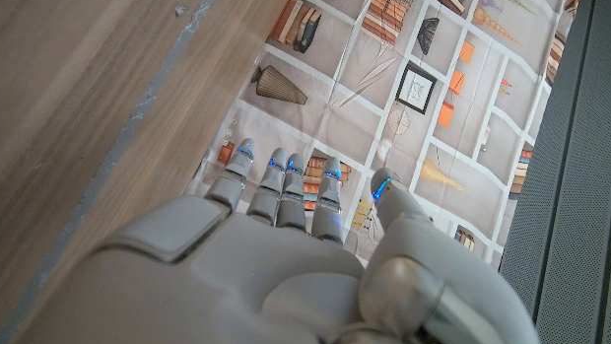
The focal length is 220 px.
The range from the camera to the surface at <530, 254> is 1.126 metres.
Between the surface at <263, 14> and the surface at <43, 15>, the object deeper in the scene is the surface at <263, 14>.
The surface at <528, 223> has a depth from the camera of 1.178 metres.
The 3D distance between the surface at <151, 62> and the surface at <530, 254> comes to 1.635 metres.
